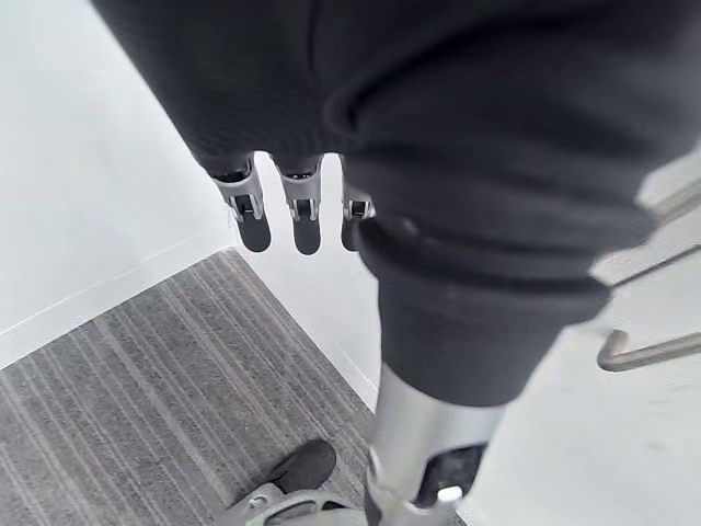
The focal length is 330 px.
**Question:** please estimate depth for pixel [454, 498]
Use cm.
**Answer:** ~9.0 cm

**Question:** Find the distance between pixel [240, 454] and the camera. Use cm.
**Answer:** ~51.3 cm

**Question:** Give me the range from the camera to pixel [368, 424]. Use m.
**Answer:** ~0.593 m

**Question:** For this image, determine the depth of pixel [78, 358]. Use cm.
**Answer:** ~50.0 cm

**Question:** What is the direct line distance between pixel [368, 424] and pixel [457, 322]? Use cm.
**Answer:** ~58.7 cm

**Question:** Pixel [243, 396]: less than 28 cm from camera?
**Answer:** no

